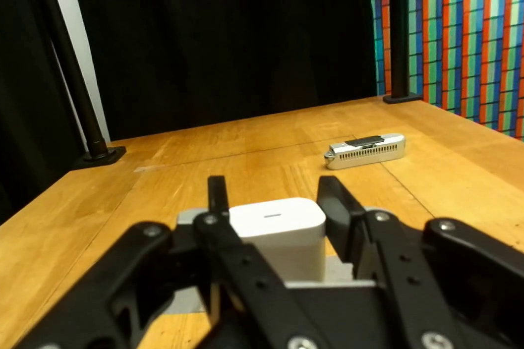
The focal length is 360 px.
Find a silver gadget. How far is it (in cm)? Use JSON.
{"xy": [368, 151], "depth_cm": 41.4}
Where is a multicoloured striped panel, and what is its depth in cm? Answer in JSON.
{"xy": [491, 60], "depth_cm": 82.1}
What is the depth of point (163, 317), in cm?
24.6
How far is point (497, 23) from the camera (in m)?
0.791
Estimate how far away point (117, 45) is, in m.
0.728
